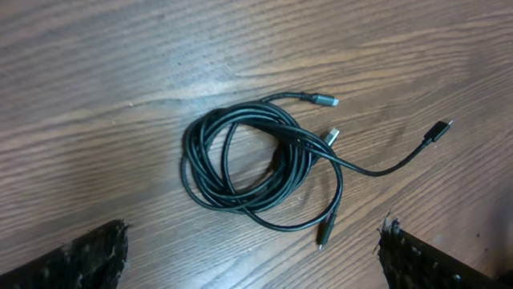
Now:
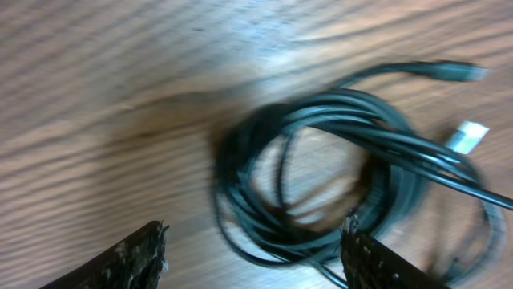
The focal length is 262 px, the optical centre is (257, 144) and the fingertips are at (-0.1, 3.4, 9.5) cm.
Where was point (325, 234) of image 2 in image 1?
[252, 190]
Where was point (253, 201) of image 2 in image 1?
[207, 166]
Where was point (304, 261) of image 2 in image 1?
[240, 208]
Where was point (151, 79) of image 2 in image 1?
[147, 88]
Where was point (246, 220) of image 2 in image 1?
[203, 178]
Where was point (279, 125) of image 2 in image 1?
[223, 119]
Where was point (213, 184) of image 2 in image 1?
[181, 158]
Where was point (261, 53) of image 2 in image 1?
[215, 80]
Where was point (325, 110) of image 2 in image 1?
[250, 113]
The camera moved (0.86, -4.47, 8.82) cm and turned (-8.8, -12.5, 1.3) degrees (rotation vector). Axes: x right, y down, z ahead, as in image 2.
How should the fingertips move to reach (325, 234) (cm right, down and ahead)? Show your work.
Match in image 1: (252, 190)
Lens distortion: small
Corrected for the turn = (252, 190) rotated by (8.8, 12.5, -1.3) degrees = (310, 149)
Disparity in y = 149 - 234 = -85 px
Pixels from centre = 149 - 144 = 5 px
Depth = (focal length * move down - pixels from centre * move ahead) / disparity = (262 * (-4.47) - 5 * 8.82) / (-85) = (-1171.14 - 44.1) / (-85) = -1215.24 / (-85) = 14.3 cm
Right of the camera = (x - centre x) * depth / focal length = (325 - 257) * 14.3 / 262 = 3.7 cm
Down from the camera = (y - centre y) * depth / focal length = (234 - 144) * 14.3 / 262 = 4.9 cm
Offset = (right, down, depth) - fingertips = (3.7, 4.9, 14.3) - (-0.1, 3.4, 9.5) = (3.8, 1.5, 4.8) cm
Between the fingers? no
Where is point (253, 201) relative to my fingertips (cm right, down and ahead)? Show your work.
Match in image 1: (207, 166)
Lens distortion: small
Corrected for the turn = (207, 166) rotated by (8.8, 12.5, -1.3) degrees = (265, 126)
Disparity in y = 126 - 201 = -75 px
Pixels from centre = 126 - 144 = -18 px
Depth = (focal length * move down - pixels from centre * move ahead) / disparity = (262 * (-4.47) - (-18) * 8.82) / (-75) = (-1171.14 - (-158.76)) / (-75) = -1012.38 / (-75) = 13.5 cm
Right of the camera = (x - centre x) * depth / focal length = (253 - 257) * 13.5 / 262 = -0.2 cm
Down from the camera = (y - centre y) * depth / focal length = (201 - 144) * 13.5 / 262 = 2.9 cm
Offset = (right, down, depth) - fingertips = (-0.2, 2.9, 13.5) - (-0.1, 3.4, 9.5) = (-0.1, -0.5, 4.0) cm
Between the fingers? no
